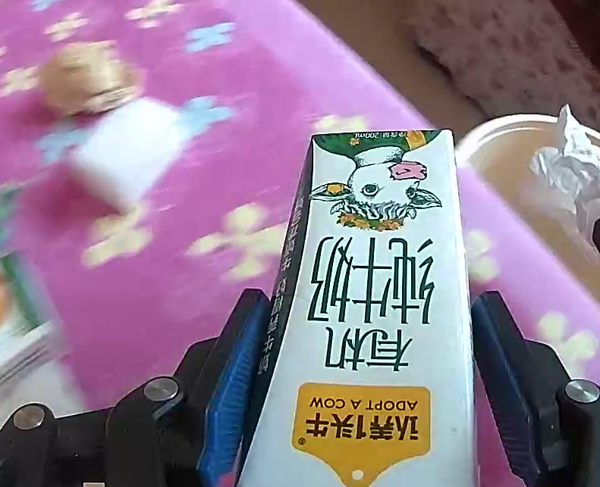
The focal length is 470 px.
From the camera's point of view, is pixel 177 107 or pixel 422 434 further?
pixel 177 107

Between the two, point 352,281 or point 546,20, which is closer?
point 352,281

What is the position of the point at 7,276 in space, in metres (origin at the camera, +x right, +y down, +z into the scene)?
(-0.141, 0.019, 0.193)

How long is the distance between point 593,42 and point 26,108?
707mm

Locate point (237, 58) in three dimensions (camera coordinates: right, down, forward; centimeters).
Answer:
(-4.9, -13.4, 32.2)

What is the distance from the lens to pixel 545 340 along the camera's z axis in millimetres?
214

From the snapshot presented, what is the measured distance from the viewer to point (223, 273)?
232mm

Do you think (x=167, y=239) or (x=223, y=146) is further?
(x=223, y=146)

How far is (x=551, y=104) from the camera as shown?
71.8 cm

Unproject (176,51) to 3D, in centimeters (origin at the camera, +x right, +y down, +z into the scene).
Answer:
(-9.8, -14.2, 32.6)

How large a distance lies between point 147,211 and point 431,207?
7.03 inches

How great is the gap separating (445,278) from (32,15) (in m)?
0.447

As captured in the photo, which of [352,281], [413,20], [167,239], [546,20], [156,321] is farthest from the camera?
[413,20]

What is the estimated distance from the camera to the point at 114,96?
28.1 cm

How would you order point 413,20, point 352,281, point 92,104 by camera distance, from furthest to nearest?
1. point 413,20
2. point 92,104
3. point 352,281

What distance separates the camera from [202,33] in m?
0.339

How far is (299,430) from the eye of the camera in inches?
3.50

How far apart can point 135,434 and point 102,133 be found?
206 millimetres

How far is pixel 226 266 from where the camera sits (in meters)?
0.234

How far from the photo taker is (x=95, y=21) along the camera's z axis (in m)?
0.348

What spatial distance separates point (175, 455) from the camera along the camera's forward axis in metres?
0.070

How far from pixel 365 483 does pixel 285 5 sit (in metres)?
0.381
